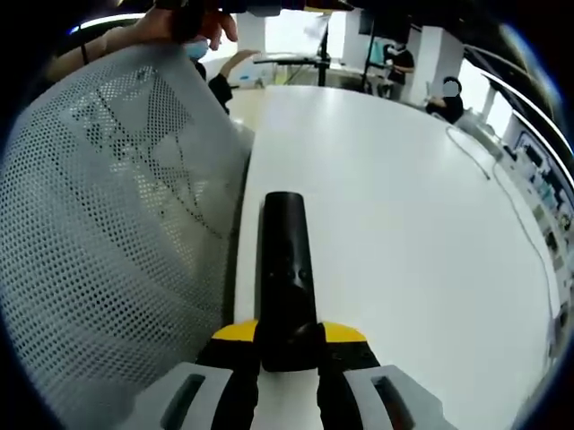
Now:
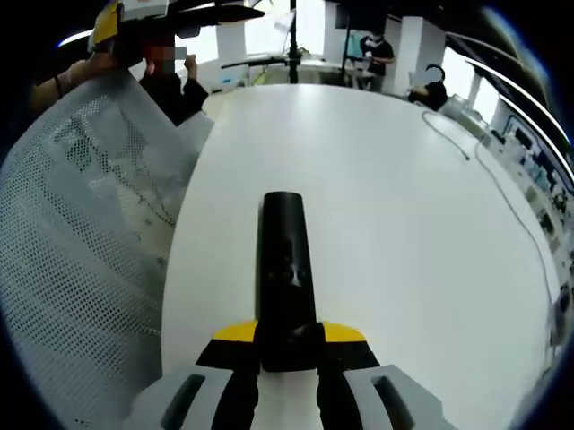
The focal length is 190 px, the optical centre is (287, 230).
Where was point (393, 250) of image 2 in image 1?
[443, 262]
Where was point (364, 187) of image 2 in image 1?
[416, 203]
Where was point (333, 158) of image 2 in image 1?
[386, 171]
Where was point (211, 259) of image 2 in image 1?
hidden
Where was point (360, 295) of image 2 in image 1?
[423, 301]
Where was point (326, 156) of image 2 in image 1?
[381, 168]
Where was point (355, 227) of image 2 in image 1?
[415, 241]
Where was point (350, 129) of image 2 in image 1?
[393, 142]
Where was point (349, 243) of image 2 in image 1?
[412, 254]
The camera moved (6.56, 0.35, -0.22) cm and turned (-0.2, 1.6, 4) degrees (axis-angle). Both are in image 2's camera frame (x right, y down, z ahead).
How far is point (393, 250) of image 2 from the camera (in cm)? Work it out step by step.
In image 1: (443, 262)
Lens distortion: too large to triangulate
Depth by eye ≈ 15.9 cm
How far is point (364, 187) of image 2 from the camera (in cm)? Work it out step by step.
In image 1: (416, 203)
Lens distortion: too large to triangulate
Depth by eye ≈ 20.7 cm
